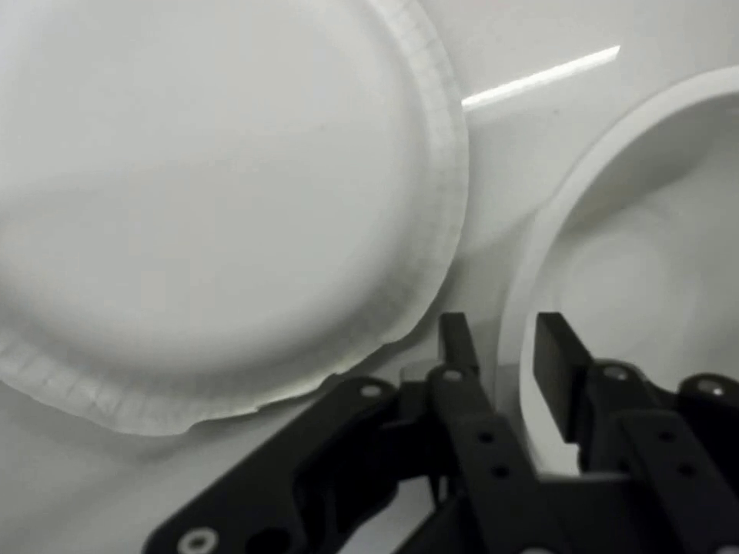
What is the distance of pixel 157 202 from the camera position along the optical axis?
0.16 m

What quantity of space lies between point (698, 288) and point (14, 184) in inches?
8.60

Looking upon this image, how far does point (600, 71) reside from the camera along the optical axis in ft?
0.63

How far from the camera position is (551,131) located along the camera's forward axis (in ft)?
0.63

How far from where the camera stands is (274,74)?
16.3 cm

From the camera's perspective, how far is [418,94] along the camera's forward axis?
167 mm

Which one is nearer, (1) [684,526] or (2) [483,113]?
(1) [684,526]

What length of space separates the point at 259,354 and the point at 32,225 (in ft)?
0.22

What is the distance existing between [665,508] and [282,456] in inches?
2.35

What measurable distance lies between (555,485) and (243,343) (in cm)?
10.6

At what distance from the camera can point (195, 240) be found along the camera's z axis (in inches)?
6.50

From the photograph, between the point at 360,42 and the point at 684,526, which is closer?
the point at 684,526

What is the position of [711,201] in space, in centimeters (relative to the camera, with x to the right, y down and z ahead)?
(11.5, -2.5, 18.3)

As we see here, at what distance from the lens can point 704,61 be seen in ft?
0.66

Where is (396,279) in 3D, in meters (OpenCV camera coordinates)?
(0.009, 0.001, 0.176)

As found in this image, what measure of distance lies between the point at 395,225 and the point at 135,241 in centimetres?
7.4

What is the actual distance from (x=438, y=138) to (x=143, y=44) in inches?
3.35

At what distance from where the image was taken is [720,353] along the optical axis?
201 mm

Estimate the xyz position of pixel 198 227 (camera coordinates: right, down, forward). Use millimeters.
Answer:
(-49, -14, 165)

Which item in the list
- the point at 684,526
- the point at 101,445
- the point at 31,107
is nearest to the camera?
the point at 684,526

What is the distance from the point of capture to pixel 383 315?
0.579ft

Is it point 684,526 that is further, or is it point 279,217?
point 279,217

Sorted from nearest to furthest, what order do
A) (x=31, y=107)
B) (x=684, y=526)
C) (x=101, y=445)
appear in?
(x=684, y=526) < (x=31, y=107) < (x=101, y=445)
